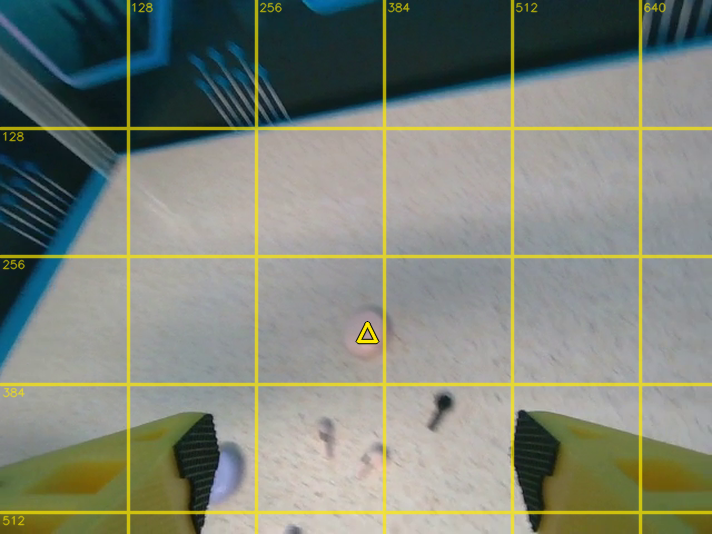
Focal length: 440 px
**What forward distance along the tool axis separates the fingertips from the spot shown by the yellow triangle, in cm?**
Approximately 29.4 cm.

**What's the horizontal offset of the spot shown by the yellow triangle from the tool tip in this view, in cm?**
0.7 cm right.

